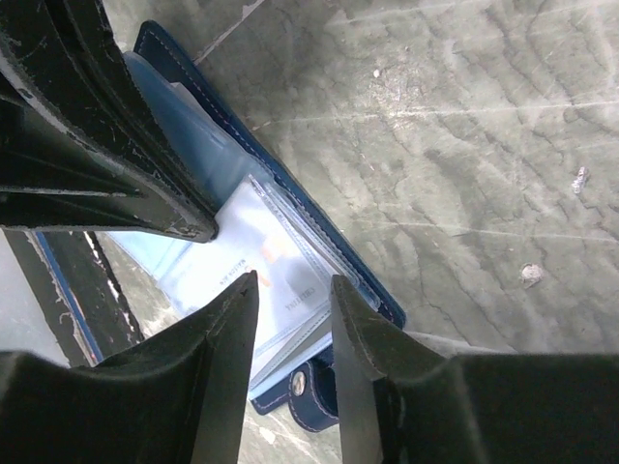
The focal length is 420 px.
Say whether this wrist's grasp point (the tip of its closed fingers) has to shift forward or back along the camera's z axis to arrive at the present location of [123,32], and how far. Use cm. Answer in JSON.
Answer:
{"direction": "forward", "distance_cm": 3.8}

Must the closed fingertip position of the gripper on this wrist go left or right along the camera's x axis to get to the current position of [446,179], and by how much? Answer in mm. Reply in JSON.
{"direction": "right", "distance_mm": 48}

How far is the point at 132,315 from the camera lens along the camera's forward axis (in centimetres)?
26.1

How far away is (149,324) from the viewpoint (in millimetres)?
252

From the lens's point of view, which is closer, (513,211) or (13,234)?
(513,211)

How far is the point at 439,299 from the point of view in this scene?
0.14 metres

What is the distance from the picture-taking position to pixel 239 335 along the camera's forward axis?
4.17 inches

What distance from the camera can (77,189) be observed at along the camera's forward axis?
14.1cm

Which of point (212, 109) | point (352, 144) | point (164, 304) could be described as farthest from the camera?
point (164, 304)

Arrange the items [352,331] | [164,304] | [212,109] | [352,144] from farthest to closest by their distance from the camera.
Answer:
[164,304] > [212,109] > [352,144] > [352,331]

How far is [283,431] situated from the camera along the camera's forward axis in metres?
0.21

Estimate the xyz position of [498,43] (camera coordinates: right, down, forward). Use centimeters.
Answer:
(4.9, -4.9, 10.8)

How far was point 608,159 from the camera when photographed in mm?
103

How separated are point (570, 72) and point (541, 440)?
103 millimetres

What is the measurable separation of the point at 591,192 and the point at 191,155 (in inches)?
5.30

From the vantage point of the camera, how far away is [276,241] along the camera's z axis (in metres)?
0.16

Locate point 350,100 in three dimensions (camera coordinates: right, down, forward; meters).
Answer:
(0.013, -0.043, 0.136)

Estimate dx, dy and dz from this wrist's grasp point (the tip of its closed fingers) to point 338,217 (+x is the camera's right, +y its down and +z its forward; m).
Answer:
(0.017, -0.023, 0.003)

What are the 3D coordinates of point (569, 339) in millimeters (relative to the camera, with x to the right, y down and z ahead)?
(75, 31, 121)

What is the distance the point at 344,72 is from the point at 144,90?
0.08m

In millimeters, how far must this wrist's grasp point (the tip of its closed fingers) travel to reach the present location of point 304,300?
13

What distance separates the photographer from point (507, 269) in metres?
0.12

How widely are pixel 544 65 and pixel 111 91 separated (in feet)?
0.40

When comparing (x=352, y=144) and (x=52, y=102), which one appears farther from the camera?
(x=352, y=144)

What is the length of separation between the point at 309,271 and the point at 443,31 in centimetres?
8.9

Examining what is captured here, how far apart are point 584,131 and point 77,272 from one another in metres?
0.29

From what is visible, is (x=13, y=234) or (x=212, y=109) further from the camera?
(x=13, y=234)
